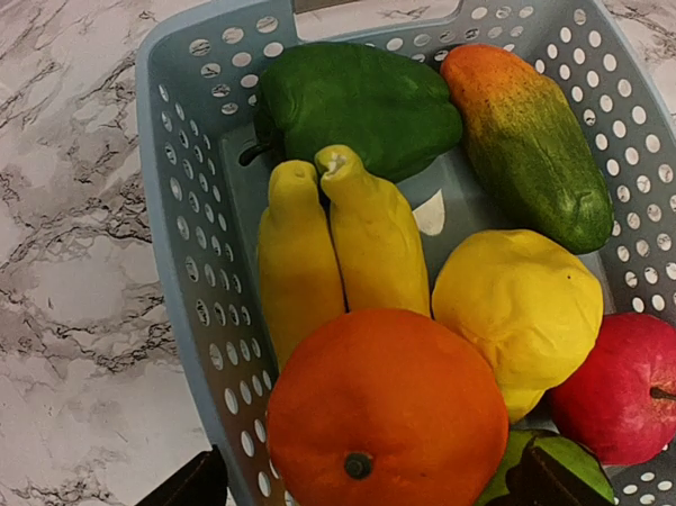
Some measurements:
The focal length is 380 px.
Q1. Estimate how far the yellow lemon-like fruit located at (513, 291) sits to the left or right of the gripper tips.
A1. 4.9 cm right

Q2. To get my fingers lined up with the red apple, which way and how far do I move sideways?
A2. 10.3 cm right

Q3. How much should the hand move in the plane perpendicular to the gripper's axis to point right at the green pepper?
A3. 0.2 cm left and 9.3 cm up

Q4. how much further forward from fingertips to the red apple
A4. 2.9 cm

